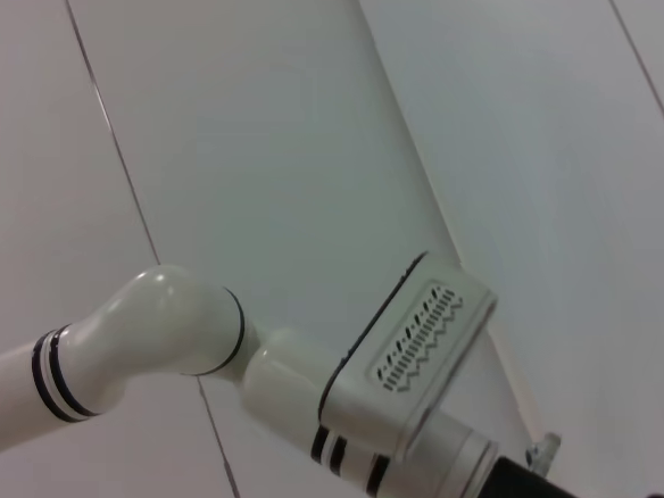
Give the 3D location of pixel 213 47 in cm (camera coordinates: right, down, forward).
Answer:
(-15.4, -26.3, 90.4)

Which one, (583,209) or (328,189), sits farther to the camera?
(328,189)

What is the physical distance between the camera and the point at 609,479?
0.79 m

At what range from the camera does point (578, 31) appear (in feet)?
2.19

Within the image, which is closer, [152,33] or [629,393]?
[629,393]

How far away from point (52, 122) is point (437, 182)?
49.7 centimetres

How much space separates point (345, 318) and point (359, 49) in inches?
14.94

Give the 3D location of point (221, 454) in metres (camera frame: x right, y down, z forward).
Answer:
(-0.128, 0.238, 0.806)

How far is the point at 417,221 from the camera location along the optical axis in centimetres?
94.6

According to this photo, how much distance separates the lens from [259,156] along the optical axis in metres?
0.90

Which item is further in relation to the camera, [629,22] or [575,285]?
[575,285]

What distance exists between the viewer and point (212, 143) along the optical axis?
883mm

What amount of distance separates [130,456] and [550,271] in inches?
20.38

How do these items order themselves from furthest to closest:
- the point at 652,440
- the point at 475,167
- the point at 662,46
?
the point at 475,167 > the point at 652,440 > the point at 662,46

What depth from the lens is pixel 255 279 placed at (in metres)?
0.86

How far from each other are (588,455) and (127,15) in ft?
2.54

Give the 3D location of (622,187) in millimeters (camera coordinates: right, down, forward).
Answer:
(281, -60, 665)

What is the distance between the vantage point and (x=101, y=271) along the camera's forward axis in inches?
31.96

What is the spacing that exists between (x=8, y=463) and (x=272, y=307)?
0.33 metres

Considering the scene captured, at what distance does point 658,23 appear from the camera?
58.7cm

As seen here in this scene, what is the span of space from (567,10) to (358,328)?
44.5 centimetres

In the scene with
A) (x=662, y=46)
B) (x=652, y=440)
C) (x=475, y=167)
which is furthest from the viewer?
(x=475, y=167)

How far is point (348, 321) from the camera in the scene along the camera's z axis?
0.89 m
